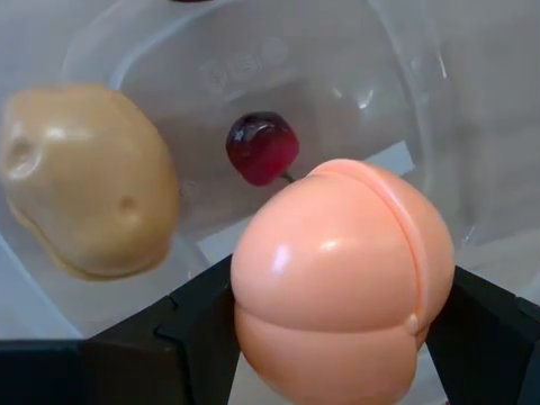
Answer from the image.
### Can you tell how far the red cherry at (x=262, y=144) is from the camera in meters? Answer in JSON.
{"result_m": 0.115}

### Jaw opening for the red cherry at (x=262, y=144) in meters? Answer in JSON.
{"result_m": 0.023}

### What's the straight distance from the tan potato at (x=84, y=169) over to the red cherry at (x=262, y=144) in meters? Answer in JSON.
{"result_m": 0.049}

